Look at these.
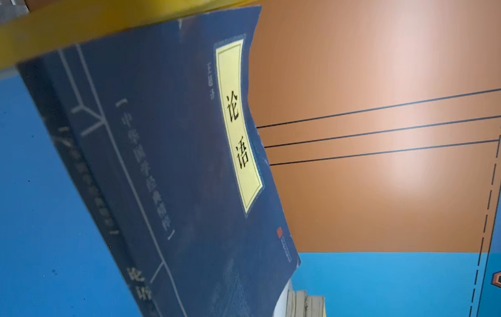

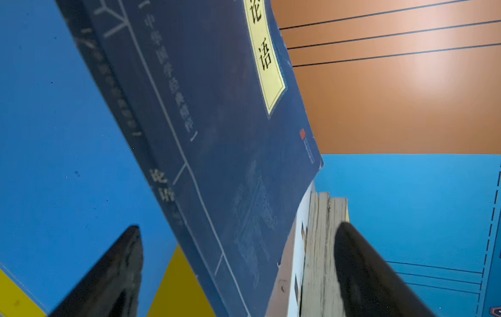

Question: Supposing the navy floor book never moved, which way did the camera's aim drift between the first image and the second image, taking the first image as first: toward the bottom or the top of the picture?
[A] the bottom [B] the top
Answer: A

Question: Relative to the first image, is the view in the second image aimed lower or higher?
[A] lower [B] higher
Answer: A

